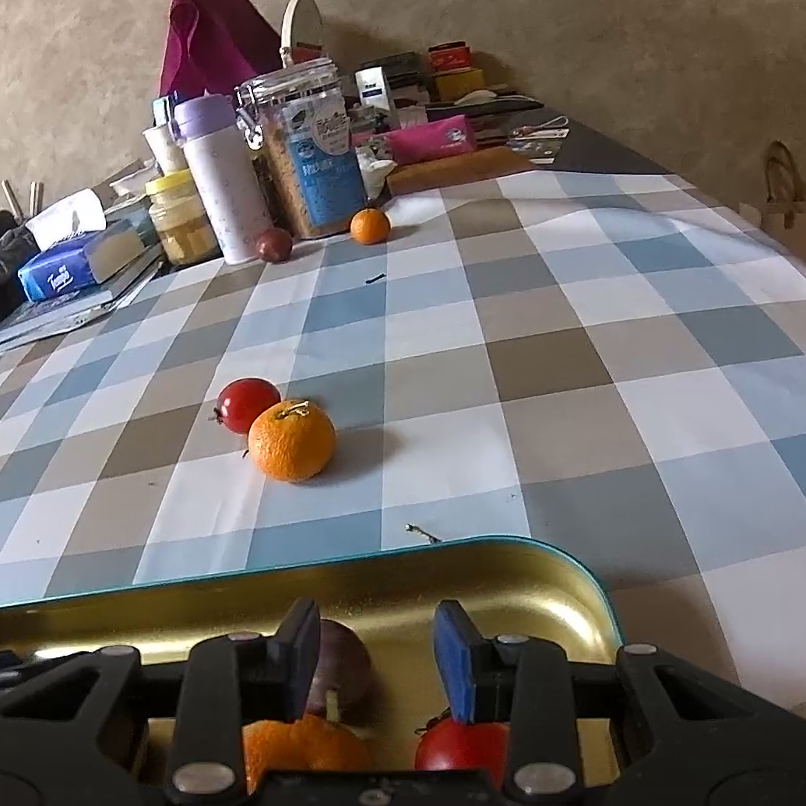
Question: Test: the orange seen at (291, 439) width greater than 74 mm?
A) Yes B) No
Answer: B

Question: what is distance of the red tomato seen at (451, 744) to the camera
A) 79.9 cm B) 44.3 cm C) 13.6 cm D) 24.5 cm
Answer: C

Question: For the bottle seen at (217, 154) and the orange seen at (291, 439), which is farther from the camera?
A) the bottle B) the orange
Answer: A

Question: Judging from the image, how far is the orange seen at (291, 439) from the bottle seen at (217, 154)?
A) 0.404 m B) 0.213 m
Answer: A

